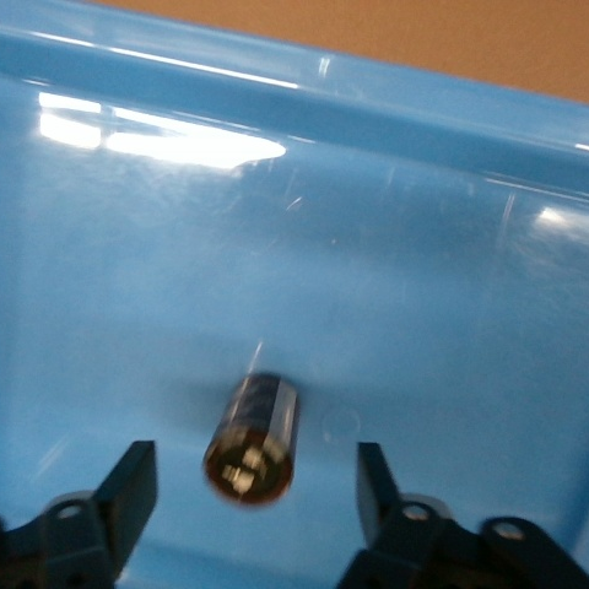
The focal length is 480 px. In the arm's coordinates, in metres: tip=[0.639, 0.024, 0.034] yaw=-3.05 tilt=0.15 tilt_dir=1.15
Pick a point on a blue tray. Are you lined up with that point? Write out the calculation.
Blue tray: pixel (441, 246)
Where the gripper would land: (255, 479)
Error right in the image ~ 0.067 m
Error up in the image ~ 0.076 m
Image right, in the arm's axes = (cos(yaw), sin(yaw)) = (cos(-3.05), sin(-3.05)) = (-0.996, -0.091)
Image up, in the arm's axes = (-sin(yaw), cos(yaw)) = (0.091, -0.996)
Move = error right * image right + error up * image up = 0.067 * (-0.996, -0.091) + 0.076 * (0.091, -0.996) = (-0.060, -0.082) m
Target = tip + move = (0.639, 0.024) + (-0.060, -0.082) = (0.579, -0.058) m
Distance to move = sqrt((-0.060)**2 + (-0.082)**2) = 0.102 m
Lined up (within 0.02 m)? 0.102 >= 0.02, so no
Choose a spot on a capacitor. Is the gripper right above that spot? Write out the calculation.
Capacitor: pixel (250, 439)
Where the gripper would land: (255, 479)
Error right in the image ~ 0.001 m
Error up in the image ~ 0.021 m
Image right, in the arm's axes = (cos(yaw), sin(yaw)) = (cos(-3.05), sin(-3.05)) = (-0.996, -0.091)
Image up, in the arm's axes = (-sin(yaw), cos(yaw)) = (0.091, -0.996)
Move = error right * image right + error up * image up = 0.001 * (-0.996, -0.091) + 0.021 * (0.091, -0.996) = (0.001, -0.021) m
Target = tip + move = (0.639, 0.024) + (0.001, -0.021) = (0.640, 0.003) m
Distance to move = sqrt(0.001**2 + (-0.021)**2) = 0.021 m
Lined up (within 0.02 m)? 0.021 >= 0.02, so no
